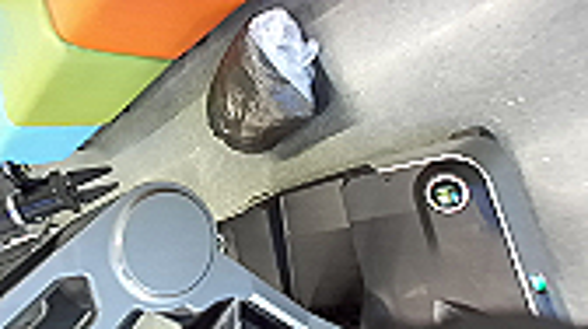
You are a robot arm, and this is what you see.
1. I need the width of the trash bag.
0.253 m.
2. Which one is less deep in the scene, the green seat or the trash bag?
The trash bag.
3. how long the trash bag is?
0.357 m.
